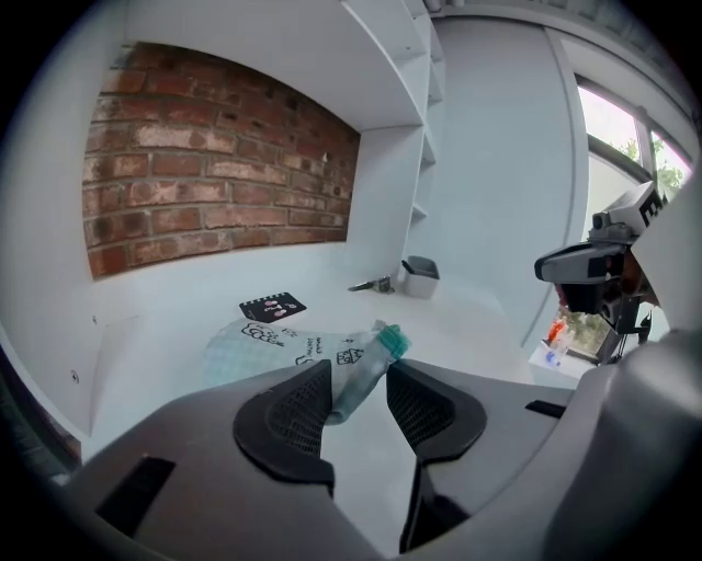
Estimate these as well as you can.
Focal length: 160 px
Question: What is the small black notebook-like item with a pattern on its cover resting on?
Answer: It is resting on the white surface.

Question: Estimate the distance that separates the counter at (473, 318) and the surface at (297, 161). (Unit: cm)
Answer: About 67.2 cm

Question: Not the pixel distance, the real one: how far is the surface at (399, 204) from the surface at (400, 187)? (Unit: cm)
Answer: About 5.3 cm

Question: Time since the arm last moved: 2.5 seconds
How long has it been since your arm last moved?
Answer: 2.5 seconds

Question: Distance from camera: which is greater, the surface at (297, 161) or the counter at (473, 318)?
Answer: The surface at (297, 161)

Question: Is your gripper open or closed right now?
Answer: My gripper is open, with a gap between its fingers.

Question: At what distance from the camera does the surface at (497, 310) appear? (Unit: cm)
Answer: About 43.0 cm

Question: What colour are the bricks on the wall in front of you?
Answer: Reddish brown

